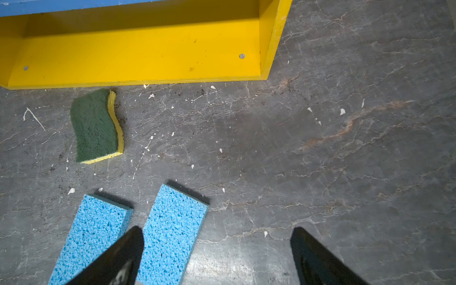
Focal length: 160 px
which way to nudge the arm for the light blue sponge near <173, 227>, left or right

I'm going with left.

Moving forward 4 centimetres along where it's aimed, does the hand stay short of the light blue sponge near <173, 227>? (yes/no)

yes

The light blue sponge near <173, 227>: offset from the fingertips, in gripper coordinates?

Move the gripper 6.7 centimetres left, 11.0 centimetres down and 8.7 centimetres forward.

